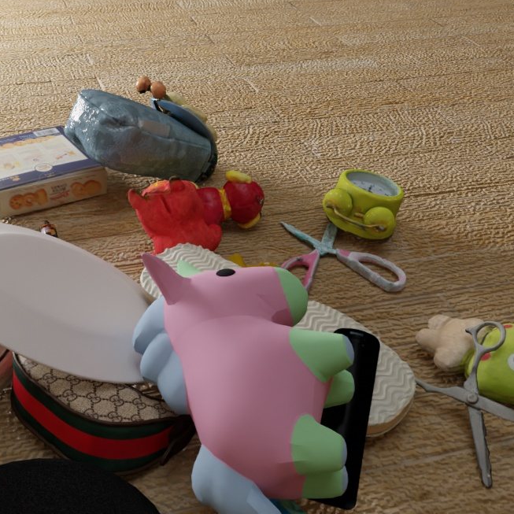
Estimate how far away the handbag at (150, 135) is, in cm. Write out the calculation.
Edge pixels: (64, 128), (216, 142)
True span across the line of sight ~ 19.0 cm
Span in the image = sqrt((216 - 64)**2 + (142 - 128)**2) = 153 px
Focal length ~ 720 px
Depth = focal length * true span / span in the image = 720 * 19.0 / 153 = 89.4 cm
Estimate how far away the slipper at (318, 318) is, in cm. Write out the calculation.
Edge pixels: (165, 251), (409, 410)
True span across the line of sight ~ 26.2 cm
Span in the image = sqrt((409 - 165)**2 + (410 - 251)**2) = 291 px
Depth = focal length * true span / span in the image = 720 * 26.2 / 291 = 64.8 cm
